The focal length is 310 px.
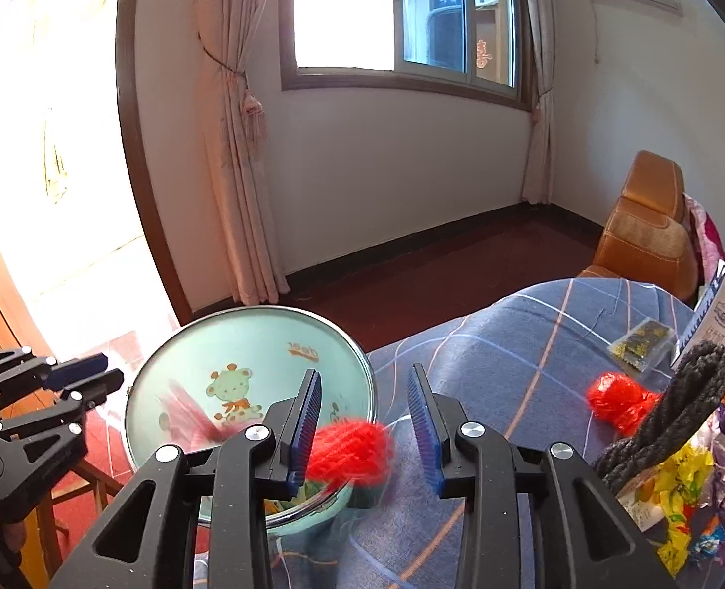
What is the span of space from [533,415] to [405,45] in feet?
5.167

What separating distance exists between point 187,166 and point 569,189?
2565 millimetres

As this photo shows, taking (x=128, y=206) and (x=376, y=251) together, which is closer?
(x=376, y=251)

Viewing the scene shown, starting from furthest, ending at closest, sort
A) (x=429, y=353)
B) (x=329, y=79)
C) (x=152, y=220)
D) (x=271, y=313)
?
(x=329, y=79), (x=152, y=220), (x=271, y=313), (x=429, y=353)

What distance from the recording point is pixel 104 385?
0.138 m

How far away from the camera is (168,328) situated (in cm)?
119.1

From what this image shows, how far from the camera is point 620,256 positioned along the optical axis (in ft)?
2.471

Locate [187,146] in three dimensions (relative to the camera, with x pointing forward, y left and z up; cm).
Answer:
(76.7, 55.3, 47.3)

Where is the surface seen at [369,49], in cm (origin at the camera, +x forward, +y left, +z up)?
(101.2, -3.5, 106.9)

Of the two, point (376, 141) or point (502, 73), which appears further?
point (502, 73)

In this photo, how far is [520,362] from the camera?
8.67 inches

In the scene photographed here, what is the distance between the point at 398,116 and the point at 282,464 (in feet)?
4.700

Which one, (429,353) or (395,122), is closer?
(429,353)

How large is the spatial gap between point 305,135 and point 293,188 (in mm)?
214

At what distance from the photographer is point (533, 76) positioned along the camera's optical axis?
155.0cm

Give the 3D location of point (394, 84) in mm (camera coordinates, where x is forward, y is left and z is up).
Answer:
(1104, -142, 923)

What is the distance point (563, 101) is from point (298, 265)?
7.609 feet

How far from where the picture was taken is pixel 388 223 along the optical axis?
1.491 m

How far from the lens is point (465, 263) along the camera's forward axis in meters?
1.611

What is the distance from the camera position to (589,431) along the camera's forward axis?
0.165m

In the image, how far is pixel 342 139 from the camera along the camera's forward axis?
3.667 ft

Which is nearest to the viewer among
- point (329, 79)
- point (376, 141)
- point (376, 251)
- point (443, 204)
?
point (329, 79)

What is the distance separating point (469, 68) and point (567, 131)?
1.055m
